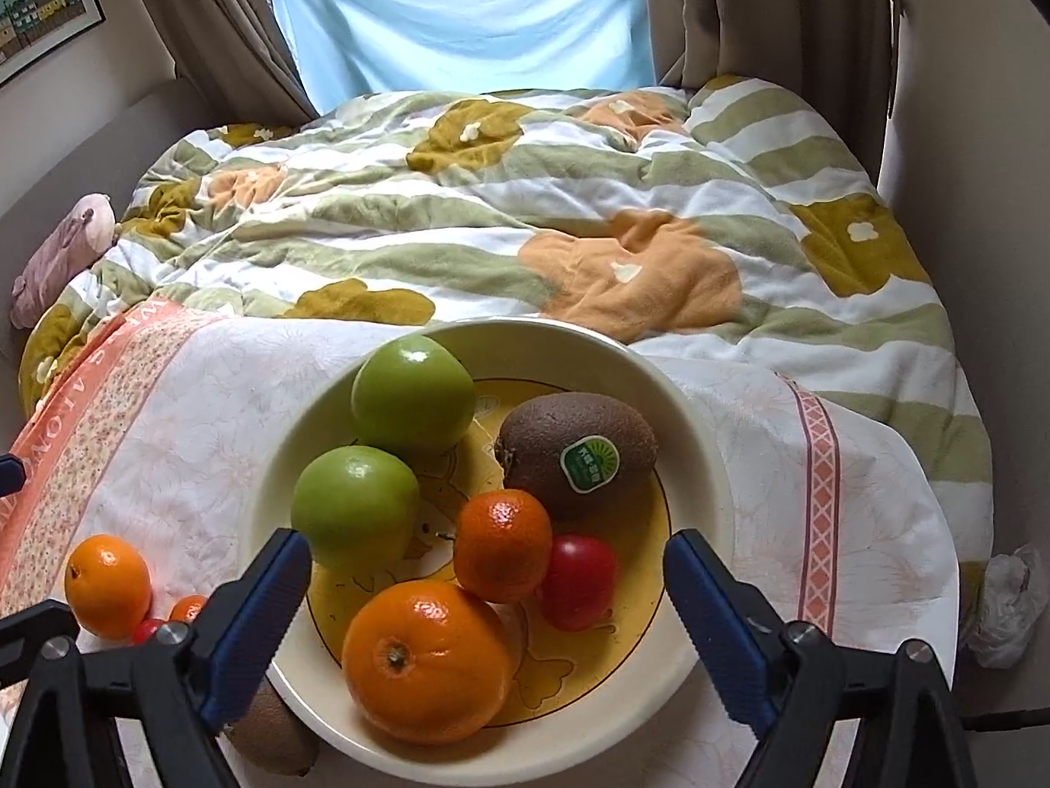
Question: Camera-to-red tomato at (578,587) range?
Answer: about 14.8 centimeters

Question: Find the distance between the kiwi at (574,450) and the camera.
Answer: about 16.0 centimeters

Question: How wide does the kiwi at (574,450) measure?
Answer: about 5.8 centimeters

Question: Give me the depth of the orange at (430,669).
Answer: about 12.2 centimeters

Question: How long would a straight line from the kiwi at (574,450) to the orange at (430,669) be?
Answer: about 8.7 centimeters

